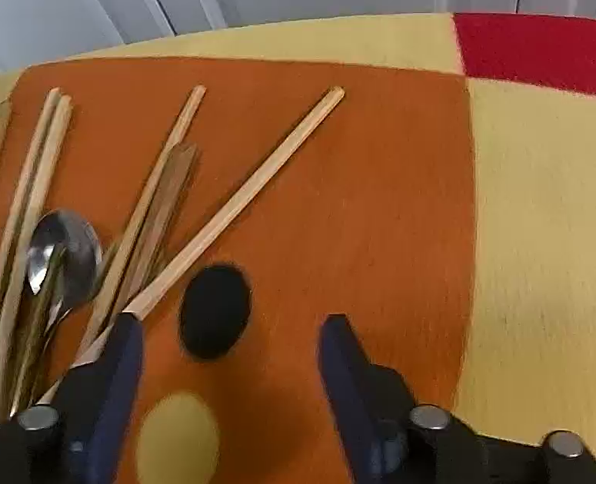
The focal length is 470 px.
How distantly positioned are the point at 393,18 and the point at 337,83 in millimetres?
51

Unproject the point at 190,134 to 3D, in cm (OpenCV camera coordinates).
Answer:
(-4.8, -4.8, 20.4)

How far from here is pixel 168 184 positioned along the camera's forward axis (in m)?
0.19

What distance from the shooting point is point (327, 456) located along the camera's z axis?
0.460 ft

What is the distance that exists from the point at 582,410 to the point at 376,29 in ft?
0.60

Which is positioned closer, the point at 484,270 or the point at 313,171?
the point at 484,270

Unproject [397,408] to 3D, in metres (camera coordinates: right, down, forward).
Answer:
(0.019, 0.031, 0.084)

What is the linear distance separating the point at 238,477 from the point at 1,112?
0.24 m

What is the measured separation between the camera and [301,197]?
18.0 centimetres

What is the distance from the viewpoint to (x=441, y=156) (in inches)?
6.94

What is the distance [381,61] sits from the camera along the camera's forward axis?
0.20 m

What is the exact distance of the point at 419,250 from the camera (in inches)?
6.41

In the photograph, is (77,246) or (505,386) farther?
(77,246)

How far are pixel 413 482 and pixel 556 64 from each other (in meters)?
0.19

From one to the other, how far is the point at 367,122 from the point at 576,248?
0.318 feet

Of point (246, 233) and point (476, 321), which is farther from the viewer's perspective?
point (246, 233)

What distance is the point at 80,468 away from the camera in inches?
2.67

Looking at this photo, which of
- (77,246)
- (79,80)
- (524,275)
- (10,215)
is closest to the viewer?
(524,275)

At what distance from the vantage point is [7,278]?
187 mm

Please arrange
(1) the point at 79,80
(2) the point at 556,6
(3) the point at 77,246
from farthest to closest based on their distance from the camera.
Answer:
1. (2) the point at 556,6
2. (1) the point at 79,80
3. (3) the point at 77,246

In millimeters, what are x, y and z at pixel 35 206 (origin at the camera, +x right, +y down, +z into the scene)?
(-120, -15, 195)

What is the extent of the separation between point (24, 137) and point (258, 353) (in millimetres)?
181

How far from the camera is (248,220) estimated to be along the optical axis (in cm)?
18.1
